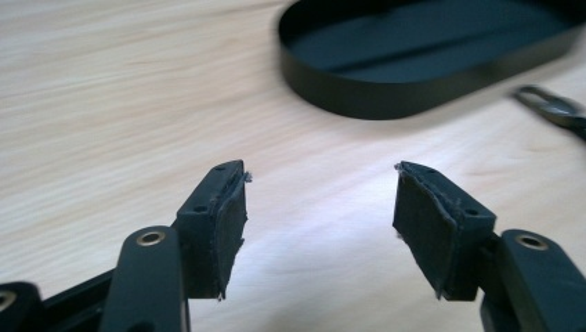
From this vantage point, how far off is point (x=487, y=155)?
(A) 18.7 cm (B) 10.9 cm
A
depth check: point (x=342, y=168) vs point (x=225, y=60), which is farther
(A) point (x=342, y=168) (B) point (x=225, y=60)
B
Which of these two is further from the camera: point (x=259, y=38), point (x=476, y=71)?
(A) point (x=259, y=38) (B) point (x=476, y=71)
A
